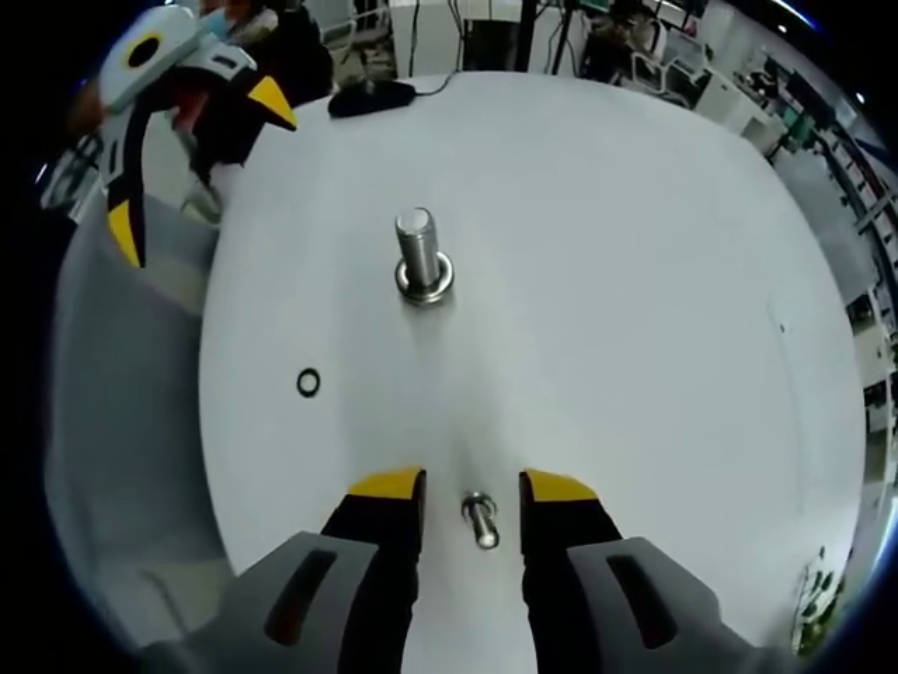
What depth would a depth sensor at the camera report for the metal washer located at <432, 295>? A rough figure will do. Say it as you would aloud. one hundred seventy-six millimetres
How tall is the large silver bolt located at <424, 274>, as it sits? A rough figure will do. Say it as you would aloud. sixty-eight millimetres
